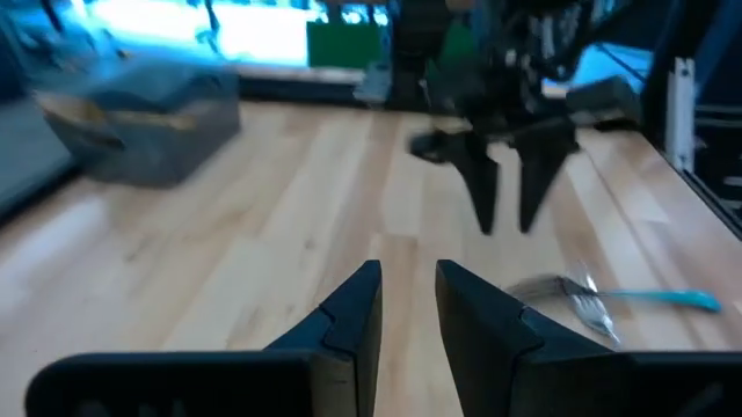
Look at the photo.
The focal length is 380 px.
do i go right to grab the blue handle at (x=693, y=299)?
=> Yes.
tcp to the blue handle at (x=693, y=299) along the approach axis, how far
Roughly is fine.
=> Looking down the gripper's axis, the fingertips are behind the blue handle at (x=693, y=299) by 7 inches.
